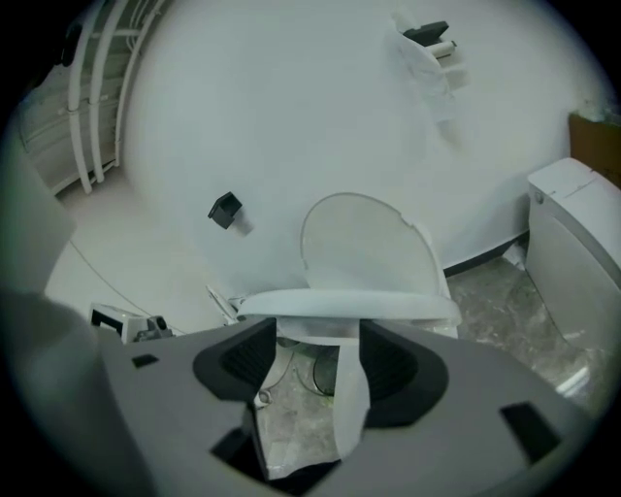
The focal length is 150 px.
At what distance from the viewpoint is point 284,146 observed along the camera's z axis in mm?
523

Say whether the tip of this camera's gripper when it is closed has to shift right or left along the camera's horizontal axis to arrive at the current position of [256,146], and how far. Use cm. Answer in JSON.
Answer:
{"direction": "left", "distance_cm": 24.9}

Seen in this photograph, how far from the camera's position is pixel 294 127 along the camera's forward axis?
470mm

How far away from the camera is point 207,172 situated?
0.662 metres

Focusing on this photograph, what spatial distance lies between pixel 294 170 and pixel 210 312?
160.6 centimetres

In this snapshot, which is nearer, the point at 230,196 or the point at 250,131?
the point at 250,131

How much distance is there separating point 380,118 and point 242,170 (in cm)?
63.7

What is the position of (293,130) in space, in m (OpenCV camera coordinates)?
(-0.084, -0.455, 0.478)

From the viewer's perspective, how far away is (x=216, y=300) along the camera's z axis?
970 mm

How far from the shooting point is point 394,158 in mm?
461

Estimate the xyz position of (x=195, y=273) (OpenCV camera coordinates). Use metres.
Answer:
(-1.290, 0.278, 1.311)

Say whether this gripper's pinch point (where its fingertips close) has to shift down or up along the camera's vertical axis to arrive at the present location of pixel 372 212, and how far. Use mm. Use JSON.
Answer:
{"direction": "up", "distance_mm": 129}

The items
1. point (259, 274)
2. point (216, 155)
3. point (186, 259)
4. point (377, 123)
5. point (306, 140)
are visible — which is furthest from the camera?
point (186, 259)

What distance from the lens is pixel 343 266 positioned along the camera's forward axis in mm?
388

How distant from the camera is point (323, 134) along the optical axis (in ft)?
1.537

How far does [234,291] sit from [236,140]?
150.8cm

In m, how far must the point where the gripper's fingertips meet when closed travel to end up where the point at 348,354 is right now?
0.472

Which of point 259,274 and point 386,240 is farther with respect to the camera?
point 259,274

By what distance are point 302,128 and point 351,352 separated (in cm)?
83.7

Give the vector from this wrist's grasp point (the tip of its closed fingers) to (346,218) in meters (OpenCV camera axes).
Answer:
(0.079, -0.118, 0.220)

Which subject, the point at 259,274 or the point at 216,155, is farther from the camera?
the point at 259,274

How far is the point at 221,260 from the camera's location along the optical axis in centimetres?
117.1

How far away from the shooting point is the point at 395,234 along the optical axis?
29.6 centimetres

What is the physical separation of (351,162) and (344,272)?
419 millimetres

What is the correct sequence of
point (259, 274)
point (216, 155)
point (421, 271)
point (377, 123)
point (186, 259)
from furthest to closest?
point (186, 259), point (259, 274), point (216, 155), point (377, 123), point (421, 271)

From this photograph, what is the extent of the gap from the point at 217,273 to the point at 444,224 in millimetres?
1846

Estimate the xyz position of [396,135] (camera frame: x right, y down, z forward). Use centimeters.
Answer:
(29.0, -40.0, 40.7)
